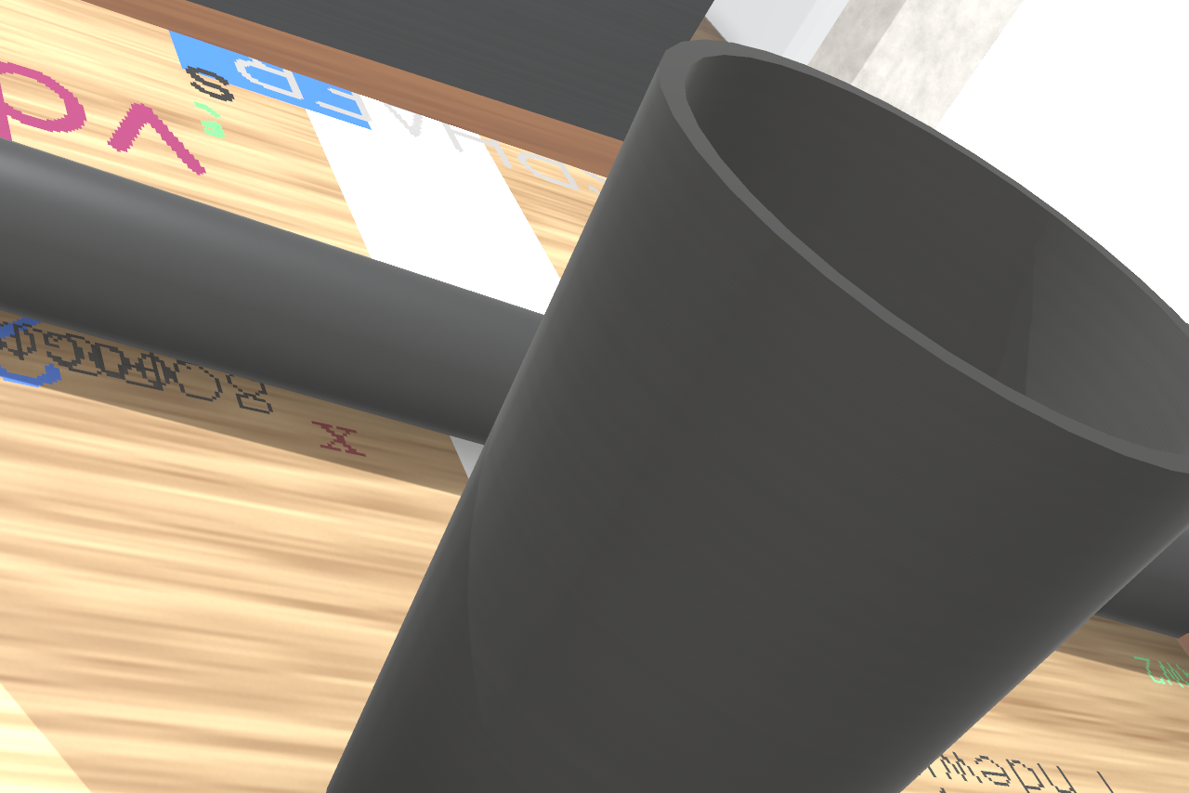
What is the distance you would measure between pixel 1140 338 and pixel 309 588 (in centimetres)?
12.1

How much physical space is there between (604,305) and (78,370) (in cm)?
12.4

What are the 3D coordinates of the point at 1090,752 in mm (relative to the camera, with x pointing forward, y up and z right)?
(342, -68, 94)

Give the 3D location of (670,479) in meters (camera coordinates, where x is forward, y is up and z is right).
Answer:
(0.172, -0.008, 0.007)

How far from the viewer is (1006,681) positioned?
0.186 m

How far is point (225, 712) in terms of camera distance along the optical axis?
0.230 meters

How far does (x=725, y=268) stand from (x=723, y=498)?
0.022 metres

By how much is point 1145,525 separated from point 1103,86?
1.980m

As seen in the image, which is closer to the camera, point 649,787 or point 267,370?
point 649,787

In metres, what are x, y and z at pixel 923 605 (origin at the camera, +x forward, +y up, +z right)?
(0.170, -0.020, 0.031)

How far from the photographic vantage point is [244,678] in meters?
0.237

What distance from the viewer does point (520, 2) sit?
868 millimetres

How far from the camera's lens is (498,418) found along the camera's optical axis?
20.1 cm

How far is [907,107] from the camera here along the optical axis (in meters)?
3.792

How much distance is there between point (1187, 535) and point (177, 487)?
22.6 centimetres

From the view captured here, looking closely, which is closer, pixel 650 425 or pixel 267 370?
pixel 650 425

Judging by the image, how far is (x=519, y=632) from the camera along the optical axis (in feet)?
0.618

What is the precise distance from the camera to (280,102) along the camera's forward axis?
0.391 m

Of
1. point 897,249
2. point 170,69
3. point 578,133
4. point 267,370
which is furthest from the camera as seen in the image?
point 578,133

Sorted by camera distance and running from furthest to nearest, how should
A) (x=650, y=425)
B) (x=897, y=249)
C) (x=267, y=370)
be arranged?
(x=267, y=370) > (x=897, y=249) > (x=650, y=425)

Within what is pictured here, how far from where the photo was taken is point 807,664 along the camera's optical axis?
0.574 ft

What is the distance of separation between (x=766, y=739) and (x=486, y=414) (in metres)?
0.129
